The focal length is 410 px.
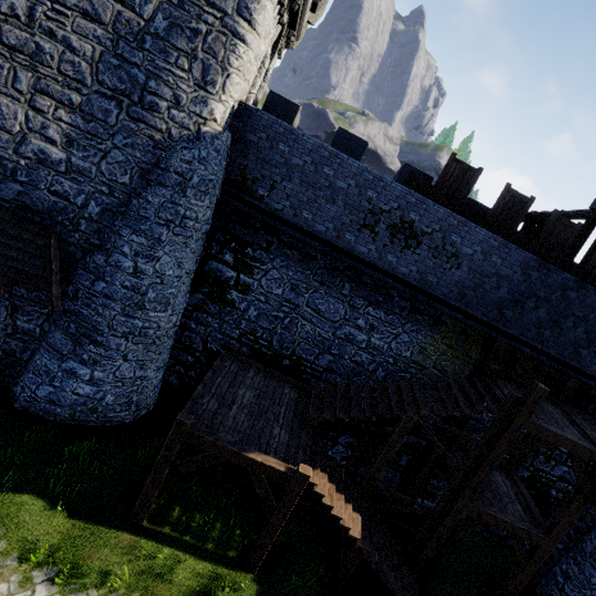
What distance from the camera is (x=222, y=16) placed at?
988 cm

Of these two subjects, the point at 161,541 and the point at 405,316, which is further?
the point at 405,316

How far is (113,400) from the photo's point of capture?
496 inches

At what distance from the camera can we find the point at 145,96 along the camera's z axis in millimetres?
10509

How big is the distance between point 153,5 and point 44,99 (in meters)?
3.49

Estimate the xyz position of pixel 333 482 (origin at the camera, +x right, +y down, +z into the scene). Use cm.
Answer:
(98, 478, 1098)

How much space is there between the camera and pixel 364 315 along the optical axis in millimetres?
14044

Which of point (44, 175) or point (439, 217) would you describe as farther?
point (439, 217)

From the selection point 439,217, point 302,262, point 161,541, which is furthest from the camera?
point 302,262

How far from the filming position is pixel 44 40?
32.8 feet

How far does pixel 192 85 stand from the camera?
10.4 metres

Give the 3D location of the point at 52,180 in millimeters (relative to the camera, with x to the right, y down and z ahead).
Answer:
(-6237, -3062, 11179)

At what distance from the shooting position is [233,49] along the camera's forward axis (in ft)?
33.3

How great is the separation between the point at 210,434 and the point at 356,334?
6.34m

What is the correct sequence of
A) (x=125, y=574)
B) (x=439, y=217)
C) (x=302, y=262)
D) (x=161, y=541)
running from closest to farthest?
1. (x=125, y=574)
2. (x=161, y=541)
3. (x=439, y=217)
4. (x=302, y=262)

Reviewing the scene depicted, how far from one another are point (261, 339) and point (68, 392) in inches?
224

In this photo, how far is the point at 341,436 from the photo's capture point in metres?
15.5

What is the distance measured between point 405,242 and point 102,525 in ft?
35.4

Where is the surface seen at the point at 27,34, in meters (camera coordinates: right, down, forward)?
(-6.20, -6.15, 9.95)

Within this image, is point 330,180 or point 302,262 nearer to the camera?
point 330,180

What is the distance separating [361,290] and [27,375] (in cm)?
1000

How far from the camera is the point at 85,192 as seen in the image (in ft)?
37.1

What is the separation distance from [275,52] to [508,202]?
10.5 meters
